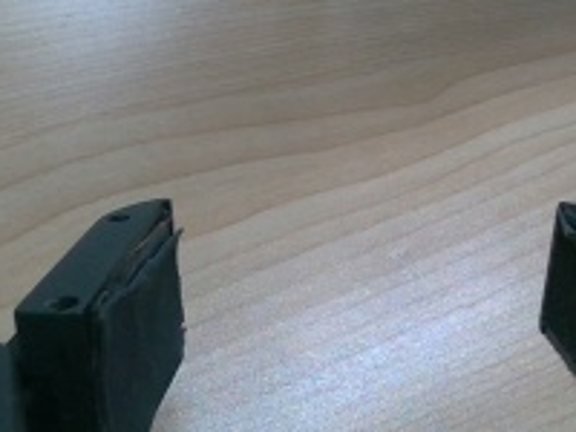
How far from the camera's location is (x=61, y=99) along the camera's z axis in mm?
176

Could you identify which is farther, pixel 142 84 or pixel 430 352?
pixel 142 84

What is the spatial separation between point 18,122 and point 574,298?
0.463 ft

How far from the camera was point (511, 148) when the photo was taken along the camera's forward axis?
19.3cm

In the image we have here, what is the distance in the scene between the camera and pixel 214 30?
0.205m

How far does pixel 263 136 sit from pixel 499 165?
0.235 ft

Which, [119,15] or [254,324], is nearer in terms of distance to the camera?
[254,324]

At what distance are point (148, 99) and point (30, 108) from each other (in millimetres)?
31

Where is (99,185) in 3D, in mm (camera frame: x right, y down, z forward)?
(-47, -7, 160)

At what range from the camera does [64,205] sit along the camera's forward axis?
0.154m

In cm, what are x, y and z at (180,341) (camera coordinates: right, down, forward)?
(-1.8, 2.1, 10.4)

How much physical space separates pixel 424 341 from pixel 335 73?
9.4 centimetres

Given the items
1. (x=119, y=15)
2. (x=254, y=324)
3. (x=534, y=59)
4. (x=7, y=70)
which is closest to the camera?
(x=254, y=324)

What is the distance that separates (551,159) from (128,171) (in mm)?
127

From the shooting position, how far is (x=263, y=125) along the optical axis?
0.596 feet

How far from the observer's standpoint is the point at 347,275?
0.507 feet

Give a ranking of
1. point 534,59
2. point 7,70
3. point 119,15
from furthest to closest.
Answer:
1. point 534,59
2. point 119,15
3. point 7,70

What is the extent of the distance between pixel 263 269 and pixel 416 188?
5.3cm

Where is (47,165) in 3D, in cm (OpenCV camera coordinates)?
(-6.0, -1.2, 16.1)

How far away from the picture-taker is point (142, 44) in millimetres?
194

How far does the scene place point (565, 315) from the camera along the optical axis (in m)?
0.099

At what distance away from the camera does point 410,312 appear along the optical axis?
0.151m
